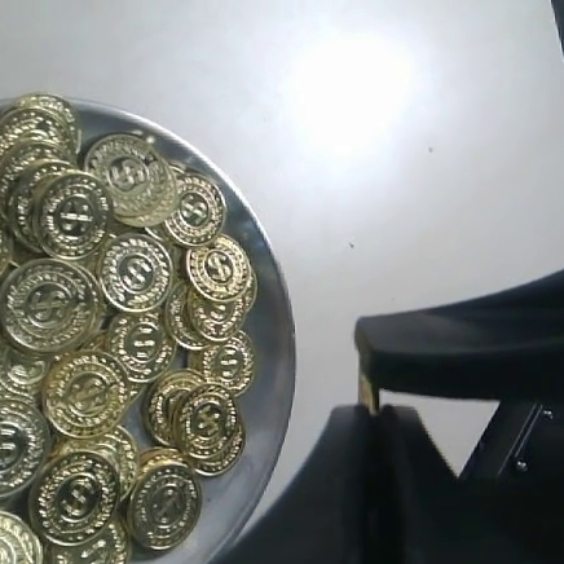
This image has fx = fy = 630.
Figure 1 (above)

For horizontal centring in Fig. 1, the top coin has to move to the right.
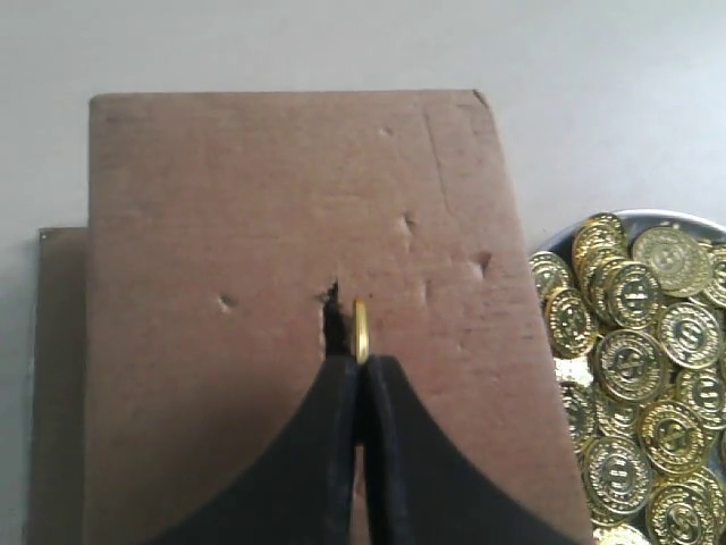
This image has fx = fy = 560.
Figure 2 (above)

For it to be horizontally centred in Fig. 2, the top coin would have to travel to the left.
